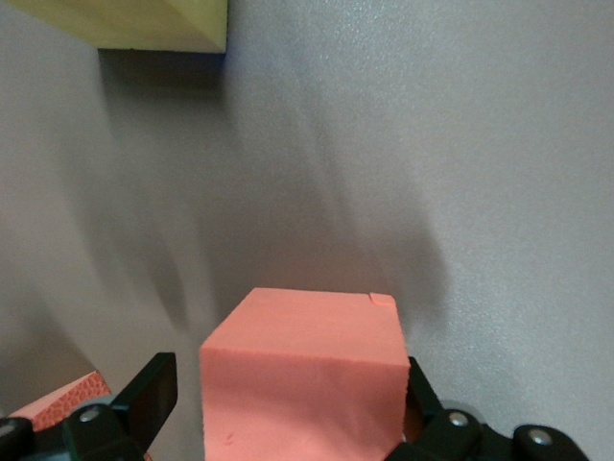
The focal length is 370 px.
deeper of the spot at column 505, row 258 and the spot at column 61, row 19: The spot at column 505, row 258.
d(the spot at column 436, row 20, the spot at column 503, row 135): 2in.
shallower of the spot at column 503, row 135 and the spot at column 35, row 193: The spot at column 503, row 135.
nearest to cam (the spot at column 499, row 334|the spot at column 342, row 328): The spot at column 342, row 328.
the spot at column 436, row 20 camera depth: 6in.
